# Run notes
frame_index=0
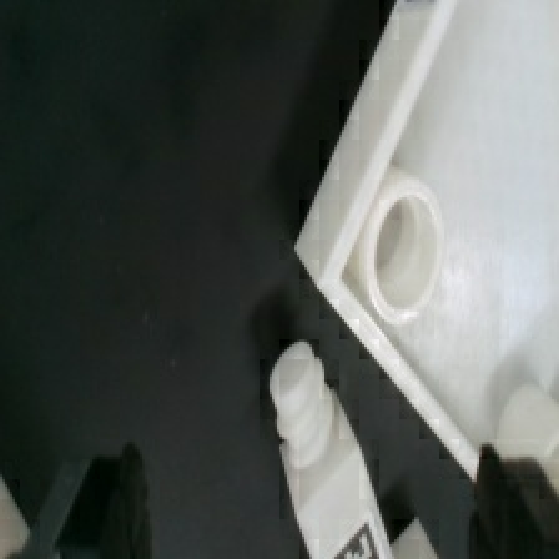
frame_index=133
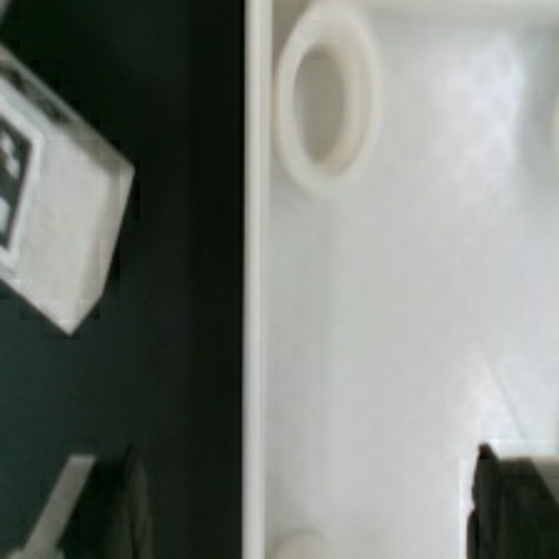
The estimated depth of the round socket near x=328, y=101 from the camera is 15 cm.
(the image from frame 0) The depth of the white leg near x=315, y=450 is 16 cm.
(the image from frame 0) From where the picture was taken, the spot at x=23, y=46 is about 13 cm away.
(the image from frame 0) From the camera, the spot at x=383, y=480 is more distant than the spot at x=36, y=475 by 4 cm.
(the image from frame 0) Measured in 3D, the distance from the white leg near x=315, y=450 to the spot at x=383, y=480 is 6 cm.
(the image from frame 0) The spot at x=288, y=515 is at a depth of 19 cm.
